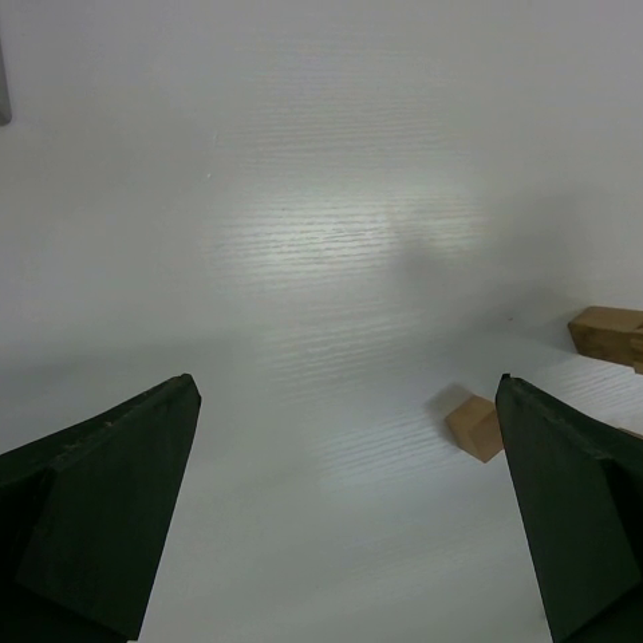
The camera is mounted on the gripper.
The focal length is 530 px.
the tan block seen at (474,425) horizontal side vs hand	Right.
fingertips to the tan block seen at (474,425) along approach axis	8.8 cm.
